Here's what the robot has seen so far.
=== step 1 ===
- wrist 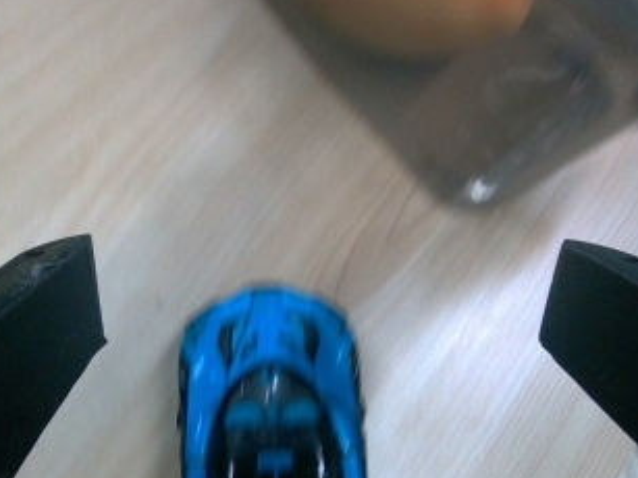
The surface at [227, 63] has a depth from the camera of 0.230 m.
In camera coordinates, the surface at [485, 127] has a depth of 0.232 m.
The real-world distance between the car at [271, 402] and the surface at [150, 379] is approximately 0.059 m.
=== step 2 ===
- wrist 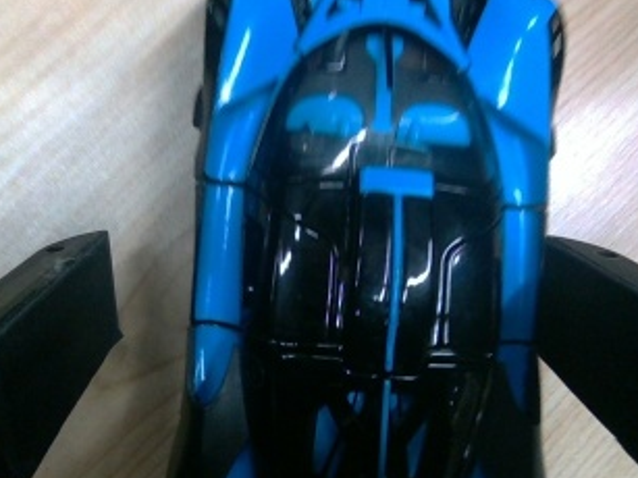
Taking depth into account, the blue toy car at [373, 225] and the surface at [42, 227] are 0.087 m apart.
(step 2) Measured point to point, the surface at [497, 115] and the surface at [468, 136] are 0.007 m apart.
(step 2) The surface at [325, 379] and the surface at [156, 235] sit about 0.064 m from each other.
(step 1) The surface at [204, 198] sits 0.205 m from the camera.
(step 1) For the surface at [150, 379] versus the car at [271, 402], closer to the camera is the car at [271, 402].
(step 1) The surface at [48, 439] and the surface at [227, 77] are 0.182 m apart.
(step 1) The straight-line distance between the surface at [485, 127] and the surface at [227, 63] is 0.135 m.
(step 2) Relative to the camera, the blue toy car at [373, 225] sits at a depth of 0.071 m.
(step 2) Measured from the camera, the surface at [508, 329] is 0.081 m away.
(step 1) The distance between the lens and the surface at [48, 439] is 0.168 m.
